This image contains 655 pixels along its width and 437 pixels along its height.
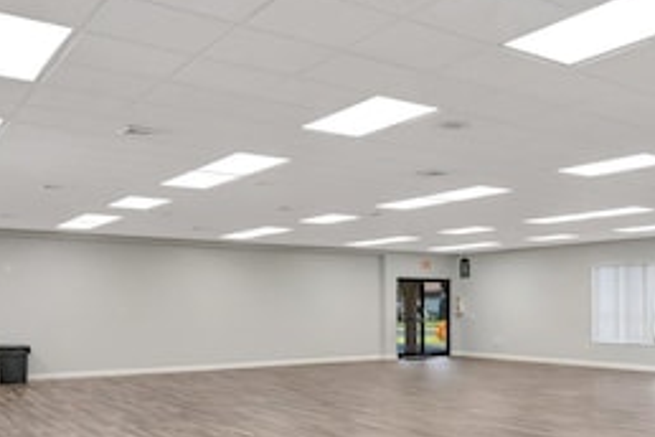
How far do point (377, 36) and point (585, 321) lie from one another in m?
13.0

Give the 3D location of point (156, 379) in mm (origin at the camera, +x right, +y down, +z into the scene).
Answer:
(-2992, 2991, 14227)

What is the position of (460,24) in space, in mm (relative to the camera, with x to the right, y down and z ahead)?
(650, -906, 3585)

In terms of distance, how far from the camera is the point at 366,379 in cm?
1326

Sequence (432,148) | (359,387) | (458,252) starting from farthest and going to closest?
(458,252) → (359,387) → (432,148)

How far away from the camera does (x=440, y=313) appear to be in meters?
19.1

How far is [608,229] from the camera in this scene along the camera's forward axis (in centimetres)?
1245

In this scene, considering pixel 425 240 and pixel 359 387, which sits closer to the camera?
pixel 359 387

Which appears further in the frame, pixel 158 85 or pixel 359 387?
pixel 359 387

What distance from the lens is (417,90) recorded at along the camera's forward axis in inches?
184

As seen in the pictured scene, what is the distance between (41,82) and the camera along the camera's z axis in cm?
504

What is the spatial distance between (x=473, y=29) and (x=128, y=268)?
12.9 m

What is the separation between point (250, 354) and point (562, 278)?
23.2 feet

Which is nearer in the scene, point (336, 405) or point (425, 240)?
point (336, 405)

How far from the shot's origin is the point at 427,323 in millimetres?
18971

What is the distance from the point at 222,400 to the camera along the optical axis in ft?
35.5

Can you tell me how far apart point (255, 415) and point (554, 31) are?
22.0 feet

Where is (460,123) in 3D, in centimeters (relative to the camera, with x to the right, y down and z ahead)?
(100, -68, 546)

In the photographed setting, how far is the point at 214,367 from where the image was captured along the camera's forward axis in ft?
53.3

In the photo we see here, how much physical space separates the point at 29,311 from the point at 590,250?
10949mm

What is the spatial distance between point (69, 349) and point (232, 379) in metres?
3.24

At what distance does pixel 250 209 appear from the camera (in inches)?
420

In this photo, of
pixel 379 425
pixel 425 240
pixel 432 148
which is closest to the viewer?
pixel 432 148
